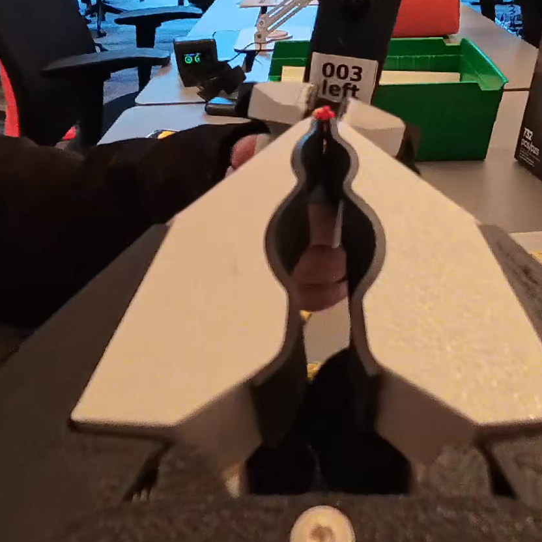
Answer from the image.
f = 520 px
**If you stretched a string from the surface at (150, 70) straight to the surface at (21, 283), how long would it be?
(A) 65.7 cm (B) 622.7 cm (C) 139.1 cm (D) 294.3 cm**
(C) 139.1 cm

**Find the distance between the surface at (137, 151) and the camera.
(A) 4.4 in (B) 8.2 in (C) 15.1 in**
(C) 15.1 in

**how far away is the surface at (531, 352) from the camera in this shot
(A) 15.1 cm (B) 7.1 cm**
(B) 7.1 cm

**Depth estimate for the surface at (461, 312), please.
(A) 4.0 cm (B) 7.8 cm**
(B) 7.8 cm

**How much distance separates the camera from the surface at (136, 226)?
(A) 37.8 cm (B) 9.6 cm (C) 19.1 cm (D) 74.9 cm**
(A) 37.8 cm

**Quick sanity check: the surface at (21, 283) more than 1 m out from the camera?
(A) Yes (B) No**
(B) No

